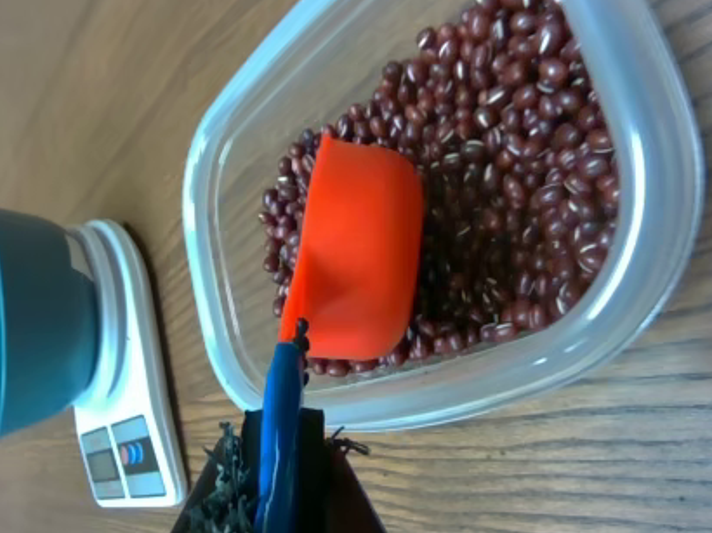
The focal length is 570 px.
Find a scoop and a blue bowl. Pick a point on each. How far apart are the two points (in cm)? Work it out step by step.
Scoop: pixel (355, 280), depth ≈ 14.2 cm
Blue bowl: pixel (26, 292), depth ≈ 34.5 cm
Offset across the image ≈ 18.1 cm
Depth offset = 34.5 - 14.2 = 20.3 cm
Straight-line distance = √(offset across the image² + depth offset²) = √(18.1² + 20.3²) = 27.2 cm
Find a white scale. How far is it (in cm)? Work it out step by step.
Pixel: (122, 407)
Edges: (88, 223), (140, 505)
Size in pixels = √((140 - 88)² + (505 - 223)²) = 287 px
Physical size ≈ 20.9 cm
Depth = focal length · physical size / size in pixels = 570 · 20.9 / 287 = 41.5 cm
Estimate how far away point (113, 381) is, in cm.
39.9
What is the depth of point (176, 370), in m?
0.39
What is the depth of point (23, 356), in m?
0.34
